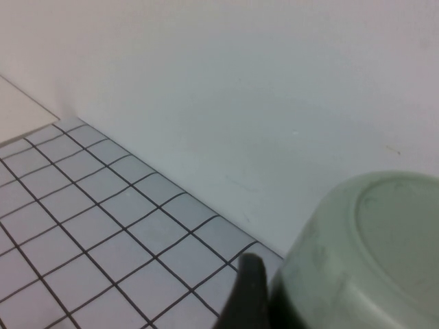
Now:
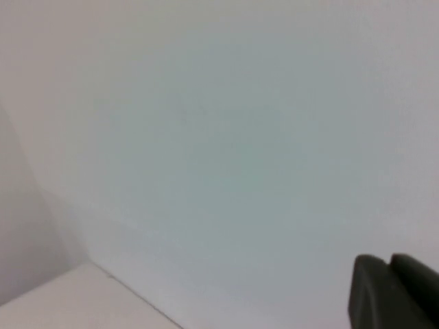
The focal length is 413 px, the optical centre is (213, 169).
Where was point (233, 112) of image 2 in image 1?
out of view
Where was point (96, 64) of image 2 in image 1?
out of view
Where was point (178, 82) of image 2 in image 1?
out of view
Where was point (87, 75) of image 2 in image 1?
out of view
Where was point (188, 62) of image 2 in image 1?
out of view
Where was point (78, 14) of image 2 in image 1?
out of view
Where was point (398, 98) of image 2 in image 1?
out of view
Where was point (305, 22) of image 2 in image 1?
out of view
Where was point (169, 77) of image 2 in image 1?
out of view
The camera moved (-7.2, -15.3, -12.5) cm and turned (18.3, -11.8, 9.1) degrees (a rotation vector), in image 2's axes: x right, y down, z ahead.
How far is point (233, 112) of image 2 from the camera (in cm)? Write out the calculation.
Same point in image 1: out of view, so can't triangulate
Estimated depth: about 38.0 cm
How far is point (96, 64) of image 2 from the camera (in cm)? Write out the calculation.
Same point in image 1: out of view, so can't triangulate
Estimated depth: about 54.9 cm
